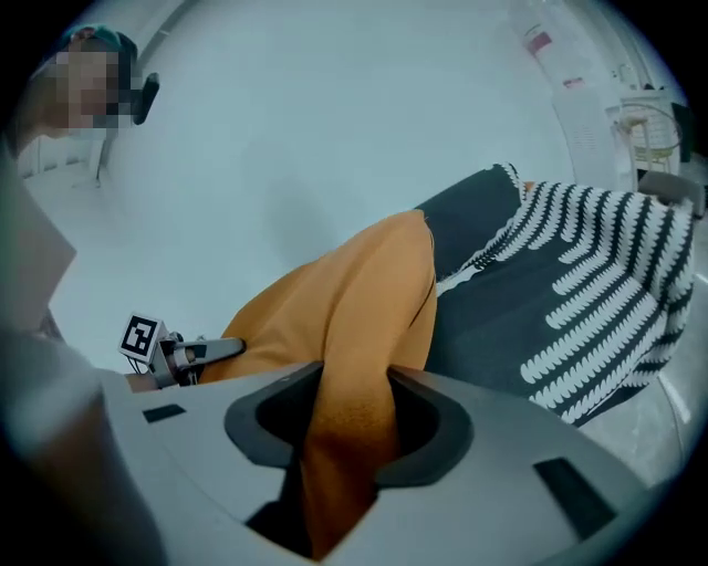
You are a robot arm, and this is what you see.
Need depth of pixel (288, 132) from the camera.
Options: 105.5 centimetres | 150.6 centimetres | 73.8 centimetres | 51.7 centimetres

51.7 centimetres

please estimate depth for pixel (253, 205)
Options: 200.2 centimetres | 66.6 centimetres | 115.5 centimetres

66.6 centimetres

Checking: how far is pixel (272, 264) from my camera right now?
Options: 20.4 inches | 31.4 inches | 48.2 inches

31.4 inches

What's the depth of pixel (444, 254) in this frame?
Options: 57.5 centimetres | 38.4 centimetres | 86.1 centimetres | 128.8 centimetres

57.5 centimetres

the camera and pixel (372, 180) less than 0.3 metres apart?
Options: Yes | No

No

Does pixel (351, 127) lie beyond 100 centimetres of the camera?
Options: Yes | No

No

